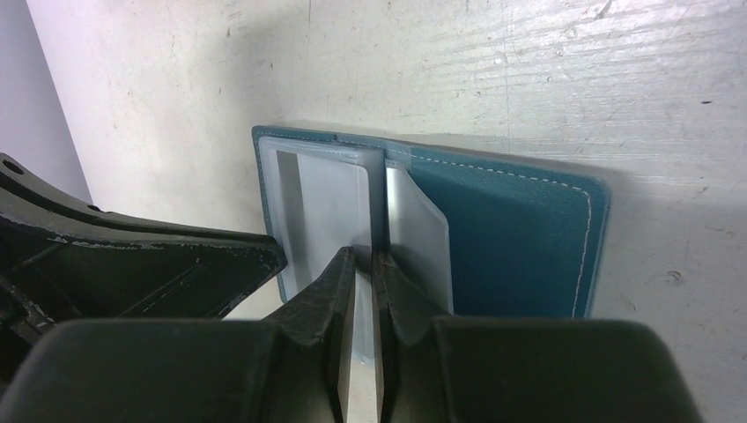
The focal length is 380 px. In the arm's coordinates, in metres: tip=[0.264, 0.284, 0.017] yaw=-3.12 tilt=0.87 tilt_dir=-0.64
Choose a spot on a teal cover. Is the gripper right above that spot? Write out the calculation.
Teal cover: pixel (525, 211)
Going straight down, the gripper lands at: (382, 247)
Error right in the picture ~ 0.057 m
Error up in the picture ~ 0.032 m
Picture right, in the arm's axes = (cos(yaw), sin(yaw)) = (cos(-3.12), sin(-3.12)) = (-1.000, -0.022)
Picture up, in the arm's axes = (-sin(yaw), cos(yaw)) = (0.022, -1.000)
Move = error right * picture right + error up * picture up = 0.057 * (-1.000, -0.022) + 0.032 * (0.022, -1.000) = (-0.056, -0.033) m
New position = tip + move = (0.264, 0.284) + (-0.056, -0.033) = (0.208, 0.251) m
Length of the move = sqrt((-0.056)**2 + (-0.033)**2) = 0.065 m
Lined up (within 0.02 m)? 0.065 >= 0.02, so no
